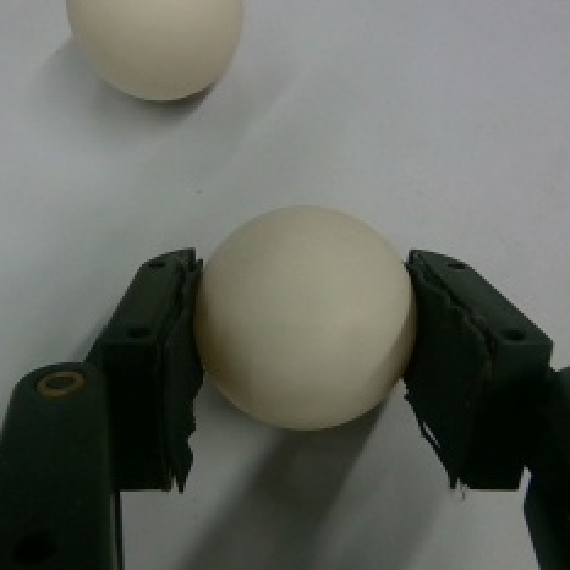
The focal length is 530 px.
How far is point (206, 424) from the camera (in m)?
0.11
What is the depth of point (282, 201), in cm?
12.9
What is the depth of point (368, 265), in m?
0.07
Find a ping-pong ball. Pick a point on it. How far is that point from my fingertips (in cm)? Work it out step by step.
Where the fingertips would meet: at (297, 312), depth ≈ 11.4 cm
Ping-pong ball: at (304, 302), depth ≈ 7.0 cm
Forward = object depth − fingertip depth = 7.0 − 11.4 = -4.4 cm
Right of the fingertips ≈ -0.3 cm
Down from the fingertips ≈ -0.4 cm
Total distance = √(forward² + right² + down²) = √((-4.4)² + (-0.3)² + (-0.4)²) = 4.4 cm
